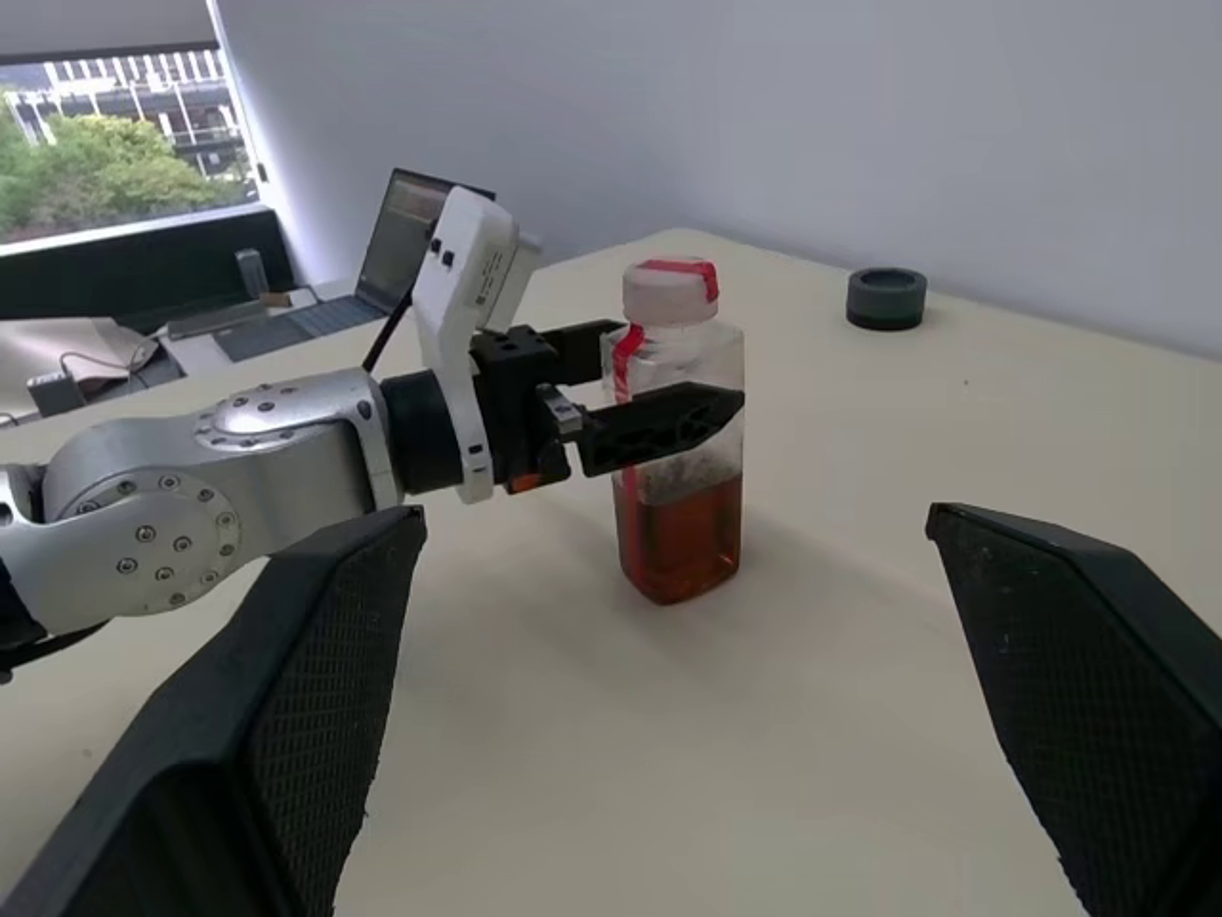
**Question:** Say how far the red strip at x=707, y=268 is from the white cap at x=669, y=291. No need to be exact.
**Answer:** 2 cm

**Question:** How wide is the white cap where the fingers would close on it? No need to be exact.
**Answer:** 4 cm

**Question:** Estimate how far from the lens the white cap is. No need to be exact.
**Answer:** 30 cm

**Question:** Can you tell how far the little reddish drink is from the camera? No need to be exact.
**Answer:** 34 cm

